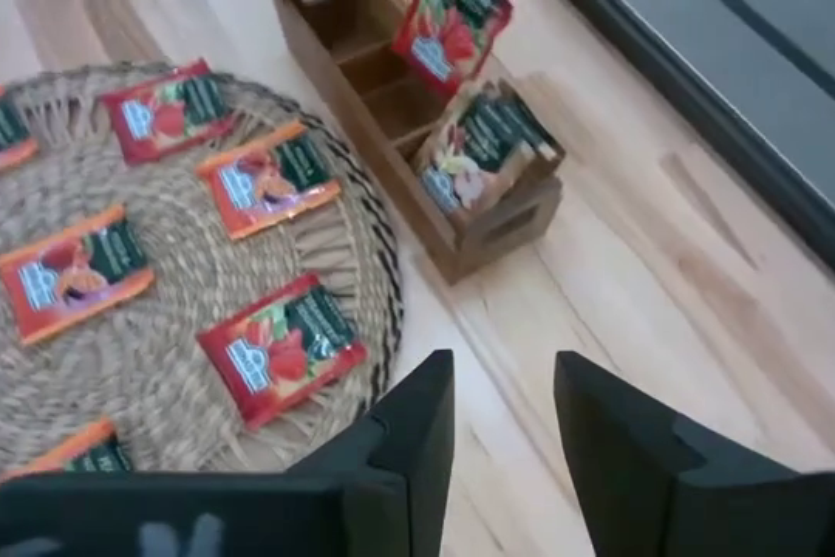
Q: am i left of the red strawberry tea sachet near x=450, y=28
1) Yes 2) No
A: 2) No
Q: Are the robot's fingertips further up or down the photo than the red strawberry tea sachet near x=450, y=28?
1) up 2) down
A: 2) down
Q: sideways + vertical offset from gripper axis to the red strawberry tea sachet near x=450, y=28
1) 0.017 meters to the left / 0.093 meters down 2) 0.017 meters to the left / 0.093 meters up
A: 2) 0.017 meters to the left / 0.093 meters up
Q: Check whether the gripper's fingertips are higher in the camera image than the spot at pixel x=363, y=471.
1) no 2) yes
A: 2) yes
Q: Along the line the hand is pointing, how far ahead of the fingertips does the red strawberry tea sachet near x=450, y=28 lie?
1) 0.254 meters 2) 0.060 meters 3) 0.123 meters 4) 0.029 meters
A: 1) 0.254 meters
